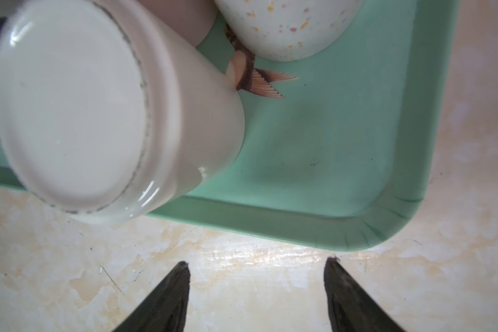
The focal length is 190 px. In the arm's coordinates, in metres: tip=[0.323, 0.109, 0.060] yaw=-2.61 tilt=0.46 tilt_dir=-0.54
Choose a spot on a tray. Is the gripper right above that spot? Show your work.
Tray: pixel (344, 164)
Spot straight below the gripper: (268, 241)
Gap right in the picture ≈ 0.049 m
Gap up in the picture ≈ 0.049 m
Picture right, in the arm's axes = (cos(yaw), sin(yaw)) = (cos(-2.61), sin(-2.61)) = (-0.862, -0.507)
Picture up, in the arm's axes = (-sin(yaw), cos(yaw)) = (0.507, -0.862)
Move = gap right * picture right + gap up * picture up = 0.049 * (-0.862, -0.507) + 0.049 * (0.507, -0.862) = (-0.017, -0.067) m
Goal = tip + move = (0.323, 0.109) + (-0.017, -0.067) = (0.306, 0.042) m
Length of the move = sqrt((-0.017)^2 + (-0.067)^2) = 0.069 m
Lined up (within 0.02 m)? 0.069 >= 0.02, so no
